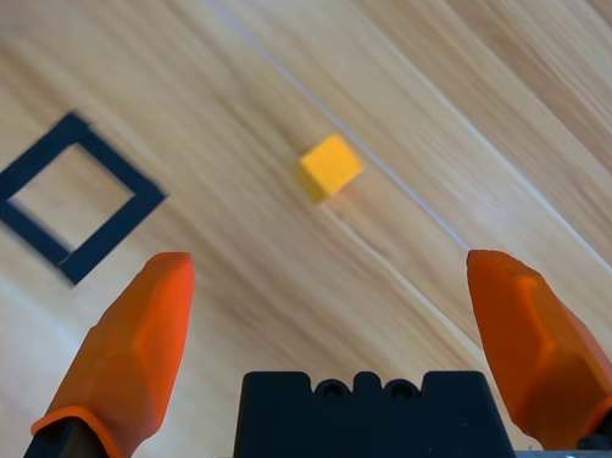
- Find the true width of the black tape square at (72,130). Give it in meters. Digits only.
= 0.099
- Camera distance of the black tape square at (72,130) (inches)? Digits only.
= 14.9
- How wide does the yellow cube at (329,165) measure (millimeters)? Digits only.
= 50
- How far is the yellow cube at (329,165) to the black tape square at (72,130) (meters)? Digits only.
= 0.208
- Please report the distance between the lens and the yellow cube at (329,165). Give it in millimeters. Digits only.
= 389
